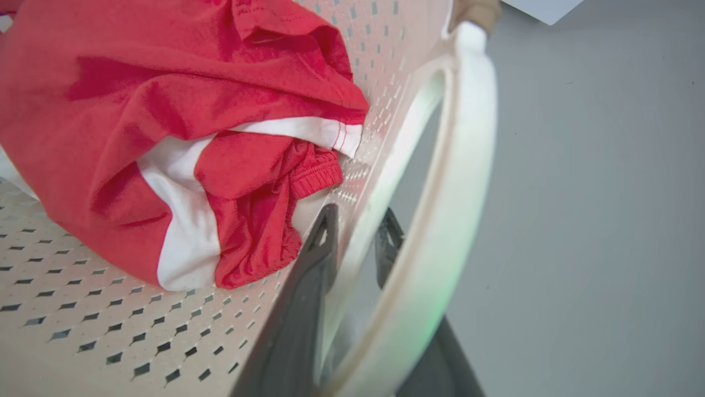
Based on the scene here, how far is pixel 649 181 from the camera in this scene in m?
0.507

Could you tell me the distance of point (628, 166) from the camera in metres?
0.505

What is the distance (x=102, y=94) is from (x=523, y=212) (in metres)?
0.574

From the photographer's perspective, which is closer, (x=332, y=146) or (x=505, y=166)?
(x=332, y=146)

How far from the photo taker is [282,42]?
0.168m

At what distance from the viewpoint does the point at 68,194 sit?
0.149 meters

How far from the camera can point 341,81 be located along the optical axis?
185 mm

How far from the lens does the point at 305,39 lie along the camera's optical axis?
0.554 ft

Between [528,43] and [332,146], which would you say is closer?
[332,146]

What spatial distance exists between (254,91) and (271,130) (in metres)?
0.026

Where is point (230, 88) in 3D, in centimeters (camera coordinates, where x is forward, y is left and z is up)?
(16.2, 7.2, 6.5)

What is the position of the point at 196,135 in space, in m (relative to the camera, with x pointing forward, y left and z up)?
(0.159, 0.091, 0.036)

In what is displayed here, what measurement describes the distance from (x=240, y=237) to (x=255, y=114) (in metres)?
0.081

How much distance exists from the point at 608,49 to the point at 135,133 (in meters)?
0.776

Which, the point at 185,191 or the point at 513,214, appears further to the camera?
the point at 513,214

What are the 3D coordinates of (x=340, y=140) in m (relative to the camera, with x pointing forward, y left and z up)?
(0.192, 0.007, 0.039)

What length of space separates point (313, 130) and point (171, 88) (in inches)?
3.31

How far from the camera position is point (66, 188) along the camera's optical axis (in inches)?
5.87

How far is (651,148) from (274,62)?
0.738 m

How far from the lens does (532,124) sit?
0.493m

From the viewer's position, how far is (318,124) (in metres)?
0.182
